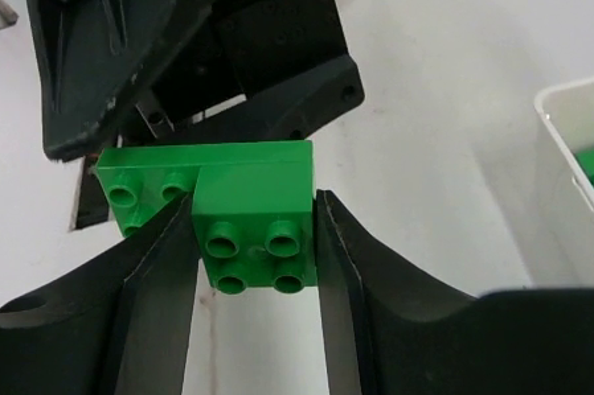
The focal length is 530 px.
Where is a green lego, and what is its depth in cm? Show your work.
Pixel: (254, 188)
Endpoints: (204, 145), (207, 276)
Apparent size = sqrt((207 - 204)^2 + (276 - 145)^2) = 131 px
True size: about 3.7 cm
Distance = focal length * true size / apparent size = 530 * 3.7 / 131 = 15.0 cm
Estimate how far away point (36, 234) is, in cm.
47.1
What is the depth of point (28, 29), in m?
0.696
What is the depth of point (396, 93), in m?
0.467
